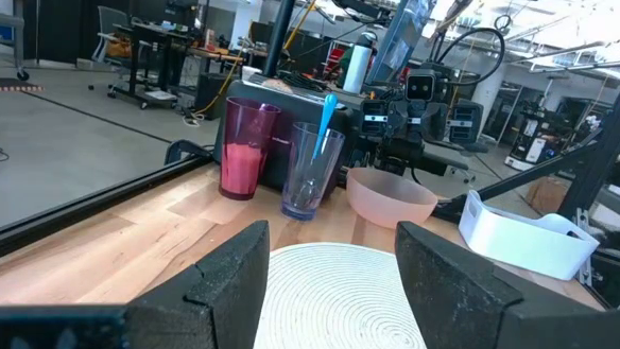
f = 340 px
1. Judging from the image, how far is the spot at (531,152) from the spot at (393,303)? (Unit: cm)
492.9 centimeters.
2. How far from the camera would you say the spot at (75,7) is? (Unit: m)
4.602 meters.
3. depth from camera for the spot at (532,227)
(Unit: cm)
58.6 centimeters.
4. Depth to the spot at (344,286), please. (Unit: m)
0.413 meters.
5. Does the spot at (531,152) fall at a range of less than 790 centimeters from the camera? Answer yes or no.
Yes.
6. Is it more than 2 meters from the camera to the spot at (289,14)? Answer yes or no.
No.
